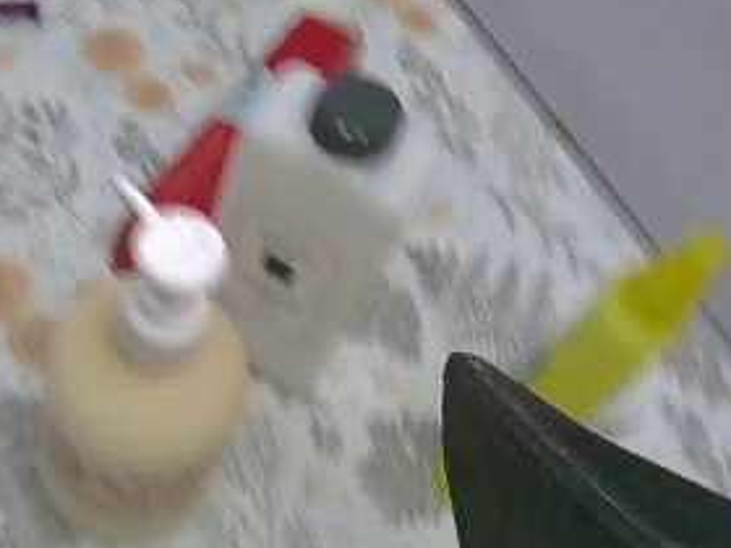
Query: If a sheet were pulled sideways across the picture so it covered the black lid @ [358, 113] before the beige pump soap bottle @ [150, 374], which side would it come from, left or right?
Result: right
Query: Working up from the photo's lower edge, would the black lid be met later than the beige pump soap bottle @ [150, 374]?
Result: yes
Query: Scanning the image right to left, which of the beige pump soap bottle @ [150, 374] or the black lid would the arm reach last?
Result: the beige pump soap bottle
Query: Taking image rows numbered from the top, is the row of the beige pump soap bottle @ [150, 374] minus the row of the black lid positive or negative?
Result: positive
